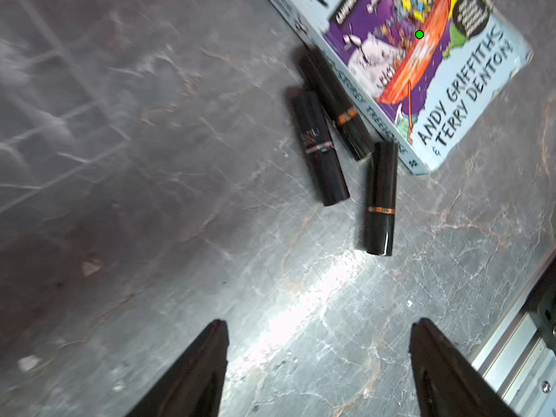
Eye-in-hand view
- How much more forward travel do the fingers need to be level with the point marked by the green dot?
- 17 cm
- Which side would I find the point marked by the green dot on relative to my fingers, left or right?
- right
